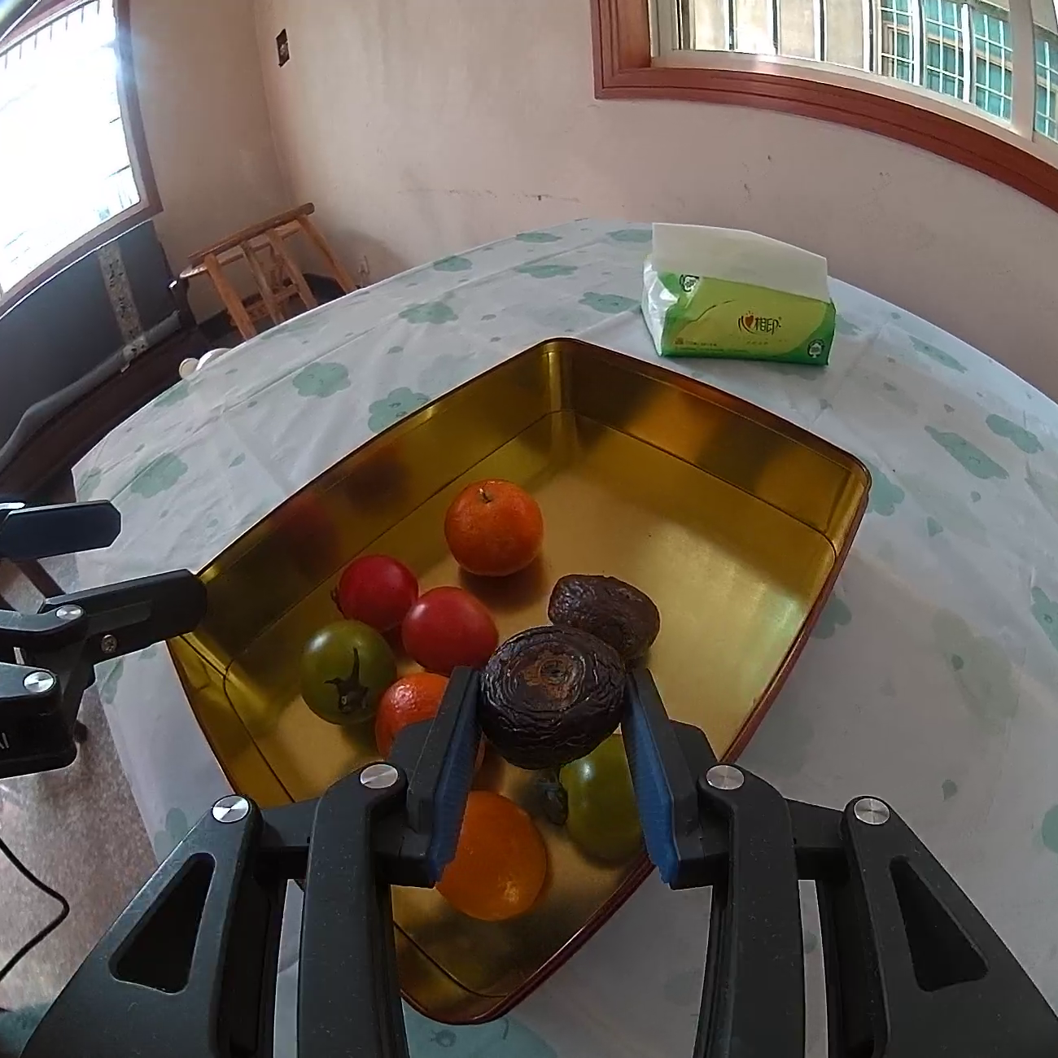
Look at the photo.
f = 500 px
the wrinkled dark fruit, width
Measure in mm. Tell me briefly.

To grasp the wrinkled dark fruit, the gripper must open about 36 mm.

